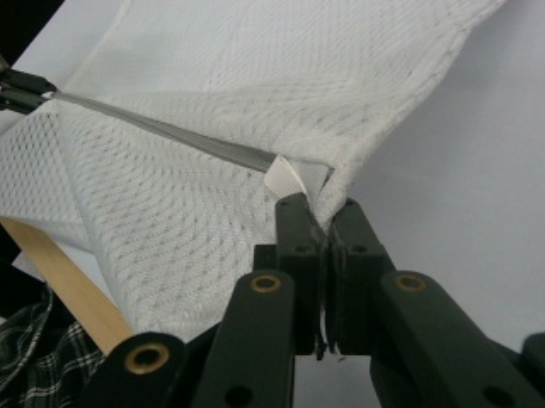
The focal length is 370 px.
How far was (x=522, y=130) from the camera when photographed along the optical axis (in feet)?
0.51

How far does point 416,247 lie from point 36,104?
0.29m

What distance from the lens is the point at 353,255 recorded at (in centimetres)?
7.6

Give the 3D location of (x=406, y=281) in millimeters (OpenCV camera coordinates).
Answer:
(26, 15, 71)

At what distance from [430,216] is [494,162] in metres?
0.04

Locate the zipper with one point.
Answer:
(169, 131)

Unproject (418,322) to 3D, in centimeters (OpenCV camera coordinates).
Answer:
(2.3, 1.9, 5.9)

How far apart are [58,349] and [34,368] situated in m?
0.02

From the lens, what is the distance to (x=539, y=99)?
0.513 feet

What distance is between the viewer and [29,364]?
1.052 ft

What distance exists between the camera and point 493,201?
0.490 feet

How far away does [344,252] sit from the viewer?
0.256 feet

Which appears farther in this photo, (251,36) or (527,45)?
(251,36)

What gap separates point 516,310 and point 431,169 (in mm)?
67

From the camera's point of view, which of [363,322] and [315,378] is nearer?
[363,322]

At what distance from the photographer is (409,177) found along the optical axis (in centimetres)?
16.9

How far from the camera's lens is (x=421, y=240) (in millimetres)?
156

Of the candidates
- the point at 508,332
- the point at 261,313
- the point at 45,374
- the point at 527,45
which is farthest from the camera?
the point at 45,374
